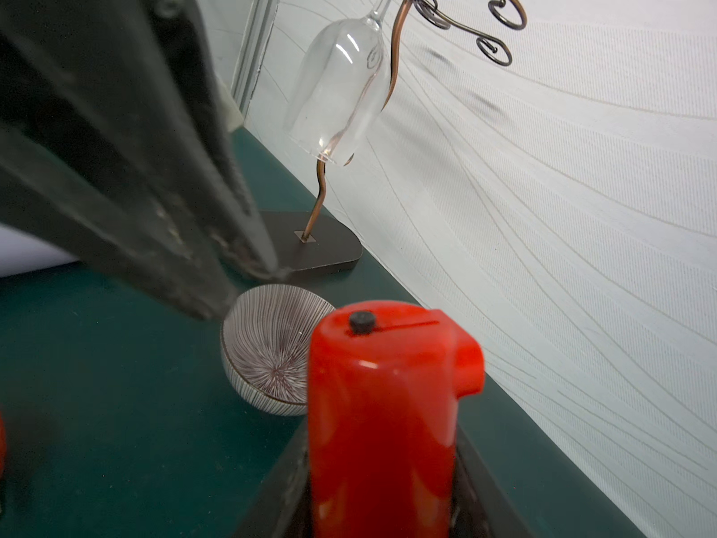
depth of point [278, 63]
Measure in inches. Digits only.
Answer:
25.3
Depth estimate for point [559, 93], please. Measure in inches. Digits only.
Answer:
14.2
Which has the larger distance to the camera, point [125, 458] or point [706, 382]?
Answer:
point [706, 382]
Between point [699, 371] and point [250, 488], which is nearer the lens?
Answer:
point [250, 488]
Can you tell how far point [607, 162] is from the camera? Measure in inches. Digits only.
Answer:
13.6
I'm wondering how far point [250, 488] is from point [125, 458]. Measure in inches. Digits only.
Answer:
3.1
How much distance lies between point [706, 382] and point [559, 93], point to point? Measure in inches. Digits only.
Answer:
14.1
